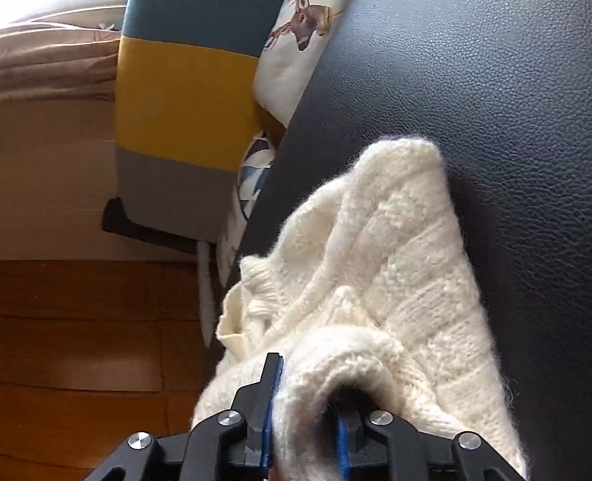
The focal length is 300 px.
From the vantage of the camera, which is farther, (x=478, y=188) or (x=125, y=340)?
(x=125, y=340)

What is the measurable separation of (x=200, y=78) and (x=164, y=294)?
1170 mm

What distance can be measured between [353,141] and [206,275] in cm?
97.7

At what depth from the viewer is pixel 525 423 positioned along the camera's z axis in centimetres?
5.6

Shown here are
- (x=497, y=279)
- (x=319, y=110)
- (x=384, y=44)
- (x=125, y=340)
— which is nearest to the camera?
(x=497, y=279)

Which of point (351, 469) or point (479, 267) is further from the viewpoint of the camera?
point (479, 267)

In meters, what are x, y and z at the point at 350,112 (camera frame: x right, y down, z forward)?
(0.032, -0.078, 0.165)

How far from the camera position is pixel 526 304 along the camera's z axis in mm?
67

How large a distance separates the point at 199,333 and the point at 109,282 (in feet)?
1.90

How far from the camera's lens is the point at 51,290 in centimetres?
118.5

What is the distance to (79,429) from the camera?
84.1cm

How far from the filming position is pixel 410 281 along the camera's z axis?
100 millimetres

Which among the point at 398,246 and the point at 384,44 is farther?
the point at 384,44

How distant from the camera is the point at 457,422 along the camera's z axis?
7.1 centimetres

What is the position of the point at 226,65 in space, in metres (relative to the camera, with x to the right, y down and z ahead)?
(-0.170, -0.437, 0.622)

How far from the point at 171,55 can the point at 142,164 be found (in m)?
0.38

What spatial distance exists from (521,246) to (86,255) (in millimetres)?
1768

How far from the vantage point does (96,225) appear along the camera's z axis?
1220 millimetres

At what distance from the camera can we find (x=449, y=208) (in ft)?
0.32

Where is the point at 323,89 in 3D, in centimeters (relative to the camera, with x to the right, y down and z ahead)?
(2.0, -11.4, 20.0)

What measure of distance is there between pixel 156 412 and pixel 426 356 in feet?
4.54

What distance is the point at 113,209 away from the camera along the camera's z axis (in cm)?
109.6

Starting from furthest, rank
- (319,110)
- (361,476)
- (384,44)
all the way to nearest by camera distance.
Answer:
1. (319,110)
2. (384,44)
3. (361,476)
